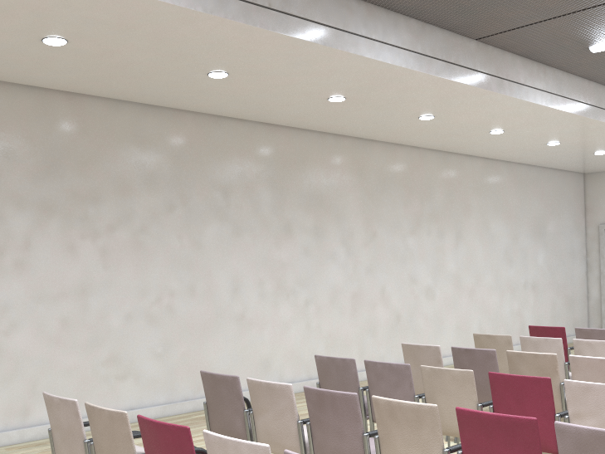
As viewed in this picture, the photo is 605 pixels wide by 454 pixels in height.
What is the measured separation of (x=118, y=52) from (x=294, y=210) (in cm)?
404

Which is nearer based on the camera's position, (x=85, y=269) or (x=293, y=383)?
(x=85, y=269)

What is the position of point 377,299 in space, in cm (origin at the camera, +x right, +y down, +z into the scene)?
(110, 107, 1093)

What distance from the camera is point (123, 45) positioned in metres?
6.06

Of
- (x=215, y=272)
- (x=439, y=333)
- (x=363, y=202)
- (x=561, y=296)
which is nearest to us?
(x=215, y=272)

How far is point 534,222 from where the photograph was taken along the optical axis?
14405mm

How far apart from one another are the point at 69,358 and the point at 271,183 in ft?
11.5

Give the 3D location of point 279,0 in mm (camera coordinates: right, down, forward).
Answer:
(-188, -1801, 5937)

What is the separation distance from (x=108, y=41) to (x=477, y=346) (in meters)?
4.89

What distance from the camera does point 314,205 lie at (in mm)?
10096

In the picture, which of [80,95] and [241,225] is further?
[241,225]

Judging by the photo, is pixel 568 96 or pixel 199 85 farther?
pixel 568 96

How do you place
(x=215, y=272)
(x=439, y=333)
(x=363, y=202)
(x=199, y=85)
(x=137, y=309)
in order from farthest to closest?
(x=439, y=333) → (x=363, y=202) → (x=215, y=272) → (x=137, y=309) → (x=199, y=85)

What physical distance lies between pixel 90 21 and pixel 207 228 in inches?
144

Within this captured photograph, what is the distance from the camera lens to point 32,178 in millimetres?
7235

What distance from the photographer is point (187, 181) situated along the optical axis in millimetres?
8589

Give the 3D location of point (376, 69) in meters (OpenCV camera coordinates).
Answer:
(0.70, -1.49, 7.09)

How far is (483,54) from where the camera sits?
808 centimetres

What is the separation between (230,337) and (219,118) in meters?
2.68

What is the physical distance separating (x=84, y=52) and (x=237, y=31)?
1402 mm

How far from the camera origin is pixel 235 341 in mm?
8962

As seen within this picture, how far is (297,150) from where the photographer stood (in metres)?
9.92

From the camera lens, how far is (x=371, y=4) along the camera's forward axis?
676 cm
